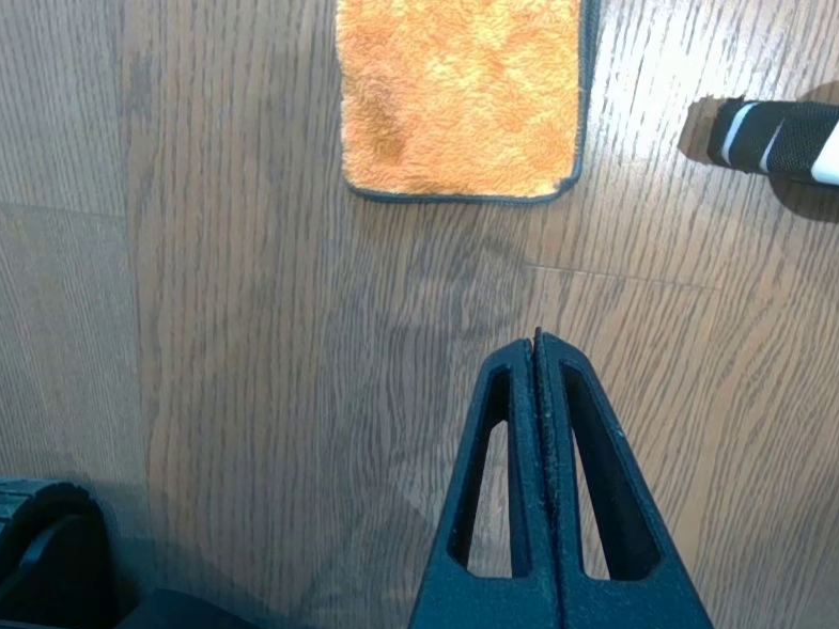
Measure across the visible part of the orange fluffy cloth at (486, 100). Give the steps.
Physical span ~ 13.8 cm
Edge pixels: (342, 100), (584, 100)
Span in pixels = 584 - 342 = 242 px
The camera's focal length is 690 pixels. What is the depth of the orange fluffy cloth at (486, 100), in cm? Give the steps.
Depth = focal length * physical span / span in pixels = 690 * 13.8 / 242 = 39.3 cm
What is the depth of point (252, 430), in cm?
48.2
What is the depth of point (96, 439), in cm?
49.2
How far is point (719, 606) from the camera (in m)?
0.521
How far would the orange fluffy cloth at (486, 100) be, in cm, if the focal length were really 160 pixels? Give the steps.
Depth = focal length * physical span / span in pixels = 160 * 13.8 / 242 = 9.1 cm
